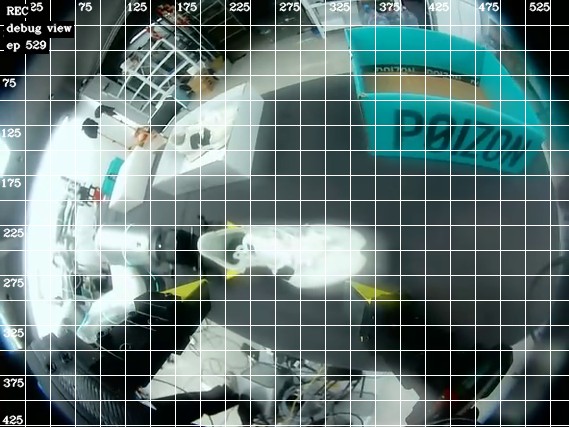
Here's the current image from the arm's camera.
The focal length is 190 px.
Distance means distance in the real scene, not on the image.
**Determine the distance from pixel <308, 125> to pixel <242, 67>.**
288.2 cm.

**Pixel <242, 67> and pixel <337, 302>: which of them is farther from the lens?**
Pixel <242, 67>.

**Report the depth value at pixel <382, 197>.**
30.1 cm.

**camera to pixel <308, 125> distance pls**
41.9 cm.

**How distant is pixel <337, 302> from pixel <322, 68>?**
210.2 cm.

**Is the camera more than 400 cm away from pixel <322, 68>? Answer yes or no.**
No.

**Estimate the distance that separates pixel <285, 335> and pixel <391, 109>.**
43.0 cm.

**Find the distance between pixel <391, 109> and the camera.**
19.8 cm.

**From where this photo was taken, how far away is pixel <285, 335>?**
31.7 cm.

